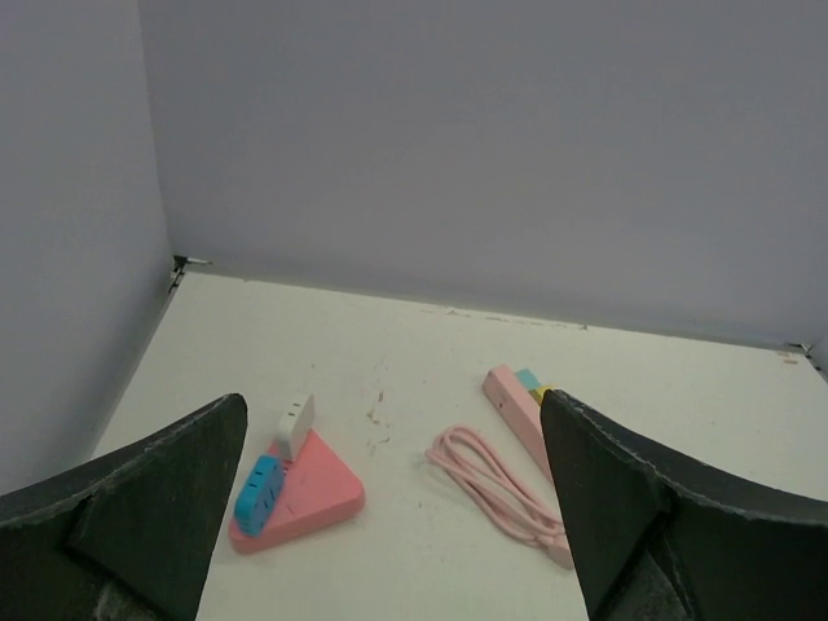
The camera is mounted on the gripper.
Swiping the pink triangular socket away from the gripper: left or right, from the camera's view?
[a] left
[b] right
Answer: a
As the wrist camera sees it, which direction, left or right, brings the gripper toward contact with the white plug?
[a] left
[b] right
Answer: a
During a left-to-right gripper sweep in the camera's view, is the pink triangular socket reached after or before the gripper's present spot?
[a] before
[b] after
Answer: a
